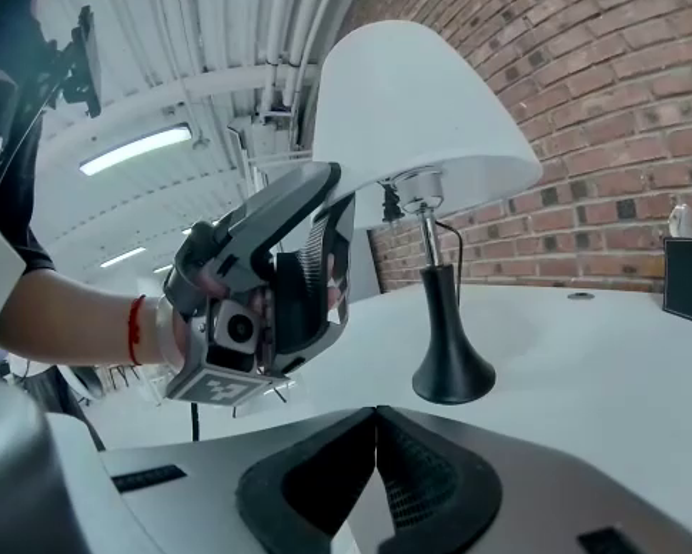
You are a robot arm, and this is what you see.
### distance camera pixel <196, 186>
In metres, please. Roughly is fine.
around 3.31 metres

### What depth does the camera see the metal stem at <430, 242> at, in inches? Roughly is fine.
around 8 inches

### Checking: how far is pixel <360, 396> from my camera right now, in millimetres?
around 248 millimetres

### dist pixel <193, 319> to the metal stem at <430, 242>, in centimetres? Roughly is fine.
around 21 centimetres

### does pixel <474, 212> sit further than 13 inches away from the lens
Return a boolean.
true

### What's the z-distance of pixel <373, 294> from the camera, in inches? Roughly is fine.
around 51 inches

